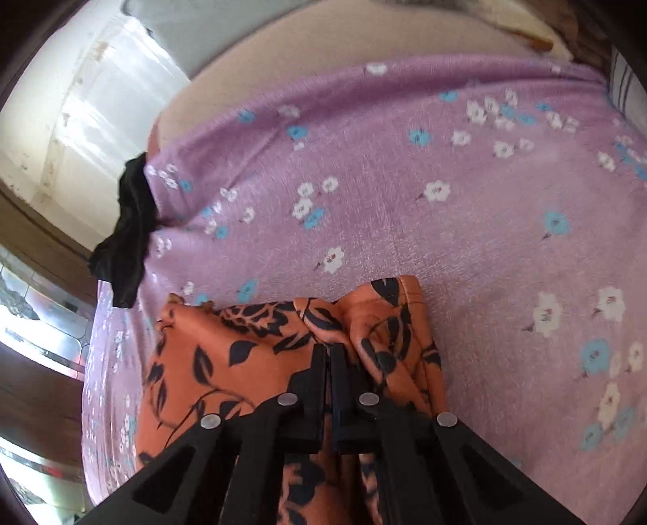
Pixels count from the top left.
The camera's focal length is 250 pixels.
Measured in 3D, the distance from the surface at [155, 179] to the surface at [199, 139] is 0.138 metres.
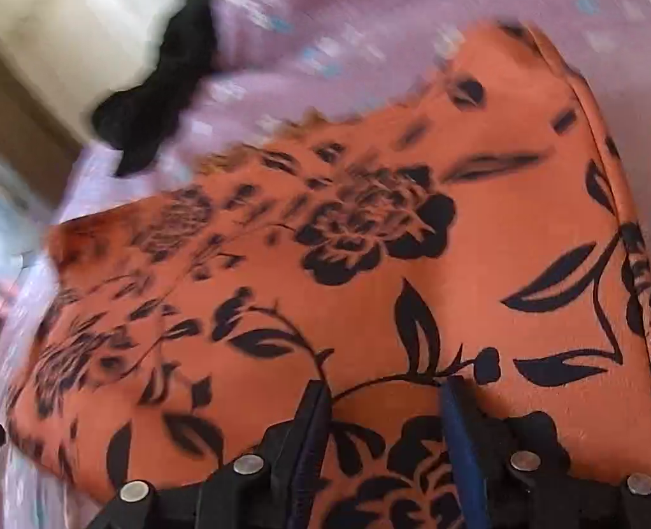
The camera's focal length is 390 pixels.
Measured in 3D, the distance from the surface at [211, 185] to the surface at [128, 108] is 0.369 metres.
